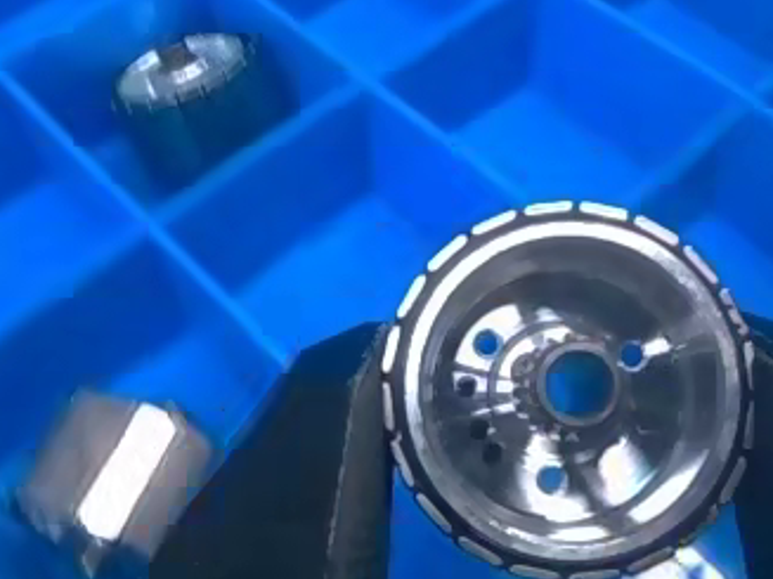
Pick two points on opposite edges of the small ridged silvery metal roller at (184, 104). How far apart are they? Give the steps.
Actual size ≈ 3.3 cm
Opposite edges: (133, 138), (261, 56)
Apparent size = √((261 − 133)² + (138 − 56)²) = 152 px
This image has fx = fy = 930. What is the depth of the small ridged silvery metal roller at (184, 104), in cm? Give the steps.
Depth = focal length × actual size ÷ apparent size = 930 × 3.3 ÷ 152 = 20.2 cm
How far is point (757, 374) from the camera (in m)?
0.092
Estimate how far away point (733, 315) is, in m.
0.096
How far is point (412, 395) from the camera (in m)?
0.098
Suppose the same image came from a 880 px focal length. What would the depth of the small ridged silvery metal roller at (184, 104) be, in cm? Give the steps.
Depth = focal length × actual size ÷ apparent size = 880 × 3.3 ÷ 152 = 19.1 cm
